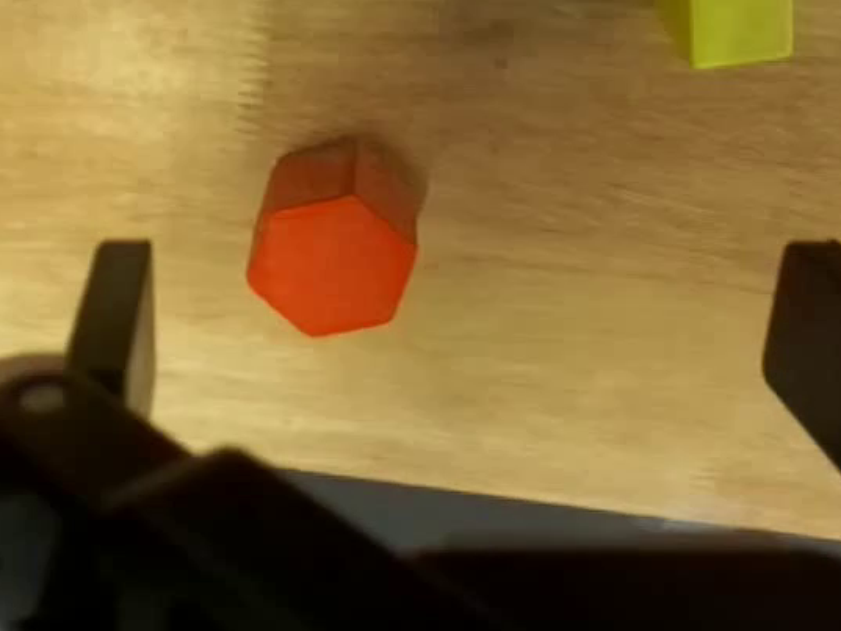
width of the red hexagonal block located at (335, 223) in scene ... 3 centimetres
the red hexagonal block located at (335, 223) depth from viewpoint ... 25 centimetres
